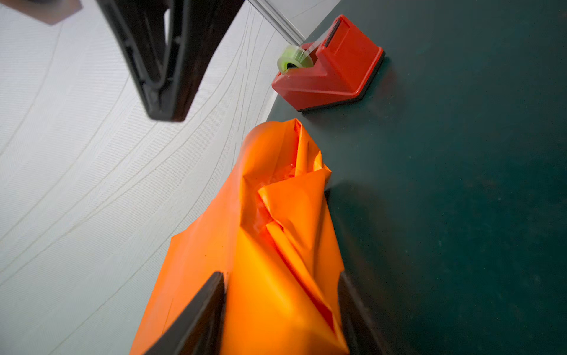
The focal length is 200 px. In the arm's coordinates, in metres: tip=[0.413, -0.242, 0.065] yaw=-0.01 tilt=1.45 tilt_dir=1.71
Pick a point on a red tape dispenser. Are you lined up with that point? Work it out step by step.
Red tape dispenser: pixel (332, 70)
Spot straight below the gripper: (281, 285)
Error right in the picture ≈ 0.072 m
Error up in the picture ≈ 0.184 m
Picture right, in the arm's axes = (cos(yaw), sin(yaw)) = (cos(-0.01), sin(-0.01)) = (1.000, -0.010)
Picture up, in the arm's axes = (-sin(yaw), cos(yaw)) = (0.010, 1.000)
Move = error right × picture right + error up × picture up = 0.072 × (1.000, -0.010) + 0.184 × (0.010, 1.000) = (0.074, 0.183) m
New position = tip + move = (0.413, -0.242) + (0.074, 0.183) = (0.487, -0.059) m
Length of the move = √(0.074² + 0.183²) = 0.197 m
Lined up (within 0.02 m)? 0.197 ≥ 0.02, so no
